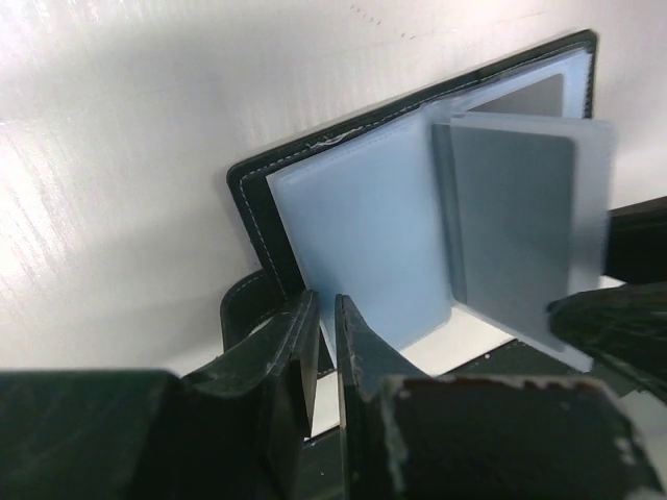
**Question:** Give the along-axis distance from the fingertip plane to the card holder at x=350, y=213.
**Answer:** Still 2.2 cm.

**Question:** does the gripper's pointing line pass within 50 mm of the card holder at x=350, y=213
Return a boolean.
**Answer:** True

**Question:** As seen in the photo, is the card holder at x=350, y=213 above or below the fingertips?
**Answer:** The card holder at x=350, y=213 appears above the fingertips in the photo.

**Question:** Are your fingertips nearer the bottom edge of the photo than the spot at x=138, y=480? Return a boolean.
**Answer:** False.

